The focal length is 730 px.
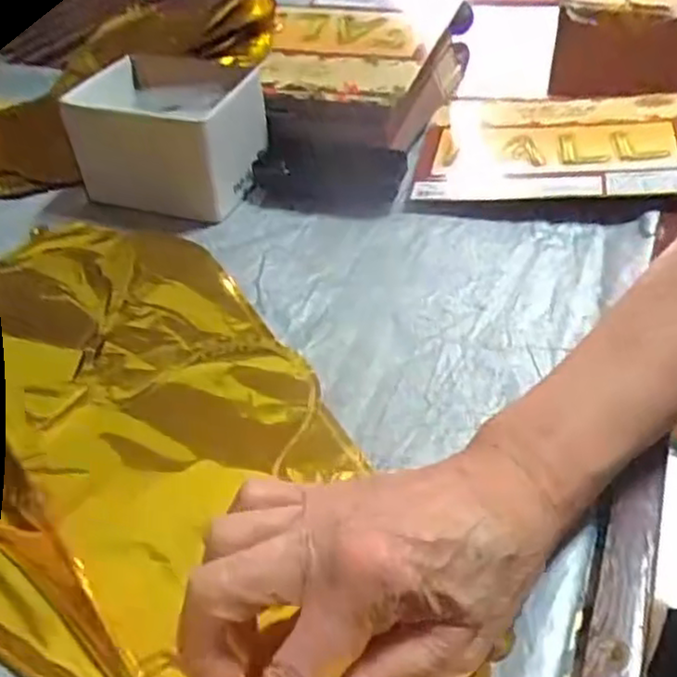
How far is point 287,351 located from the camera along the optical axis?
1.332 feet

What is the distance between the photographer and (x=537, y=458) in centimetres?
28.5

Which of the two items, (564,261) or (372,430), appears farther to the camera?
(564,261)

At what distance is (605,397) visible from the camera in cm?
29.5

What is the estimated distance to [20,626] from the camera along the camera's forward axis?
298 mm

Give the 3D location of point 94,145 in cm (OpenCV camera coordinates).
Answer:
(-17.3, -13.7, 51.4)

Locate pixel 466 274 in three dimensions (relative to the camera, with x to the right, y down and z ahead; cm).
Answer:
(8.0, -4.1, 45.7)

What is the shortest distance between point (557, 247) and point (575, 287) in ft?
0.148

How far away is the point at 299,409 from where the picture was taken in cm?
37.1

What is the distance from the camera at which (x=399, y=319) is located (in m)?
0.429

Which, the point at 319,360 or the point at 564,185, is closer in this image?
the point at 319,360

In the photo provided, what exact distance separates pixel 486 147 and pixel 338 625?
409 mm

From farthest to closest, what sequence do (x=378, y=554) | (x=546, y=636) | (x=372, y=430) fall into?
(x=372, y=430) → (x=546, y=636) → (x=378, y=554)

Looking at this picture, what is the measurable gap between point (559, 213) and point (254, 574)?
33.9 centimetres

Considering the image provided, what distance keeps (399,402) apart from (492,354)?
61mm

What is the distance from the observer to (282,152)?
1.810ft

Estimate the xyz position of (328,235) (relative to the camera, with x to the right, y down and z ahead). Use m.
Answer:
(-0.007, -0.072, 0.504)

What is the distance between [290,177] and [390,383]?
8.86 inches

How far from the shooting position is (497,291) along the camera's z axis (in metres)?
0.439

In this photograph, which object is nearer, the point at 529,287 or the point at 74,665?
the point at 74,665

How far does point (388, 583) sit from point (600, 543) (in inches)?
4.25

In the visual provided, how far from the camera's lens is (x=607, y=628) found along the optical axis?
267mm

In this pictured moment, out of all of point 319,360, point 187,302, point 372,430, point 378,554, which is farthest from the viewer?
point 187,302
